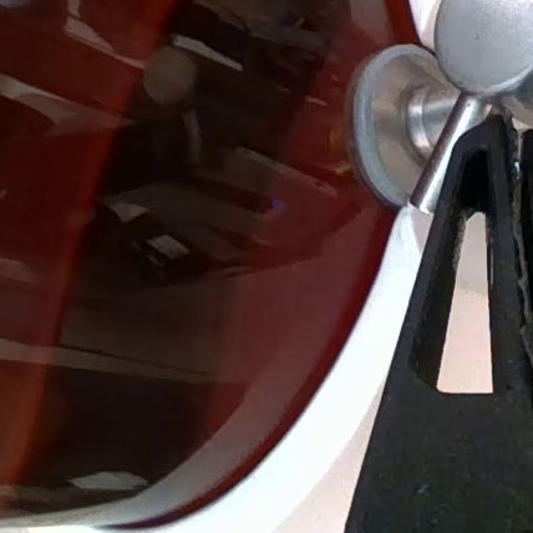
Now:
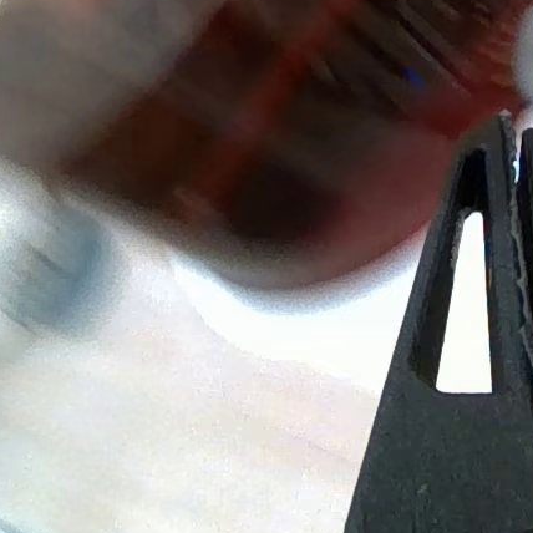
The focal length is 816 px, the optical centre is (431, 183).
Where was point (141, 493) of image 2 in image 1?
out of view
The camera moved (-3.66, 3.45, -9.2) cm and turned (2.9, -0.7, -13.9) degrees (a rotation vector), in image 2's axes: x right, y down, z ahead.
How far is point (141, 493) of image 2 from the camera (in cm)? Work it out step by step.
Match in image 1: out of view, so can't triangulate
Depth by eye ≈ 64.4 cm
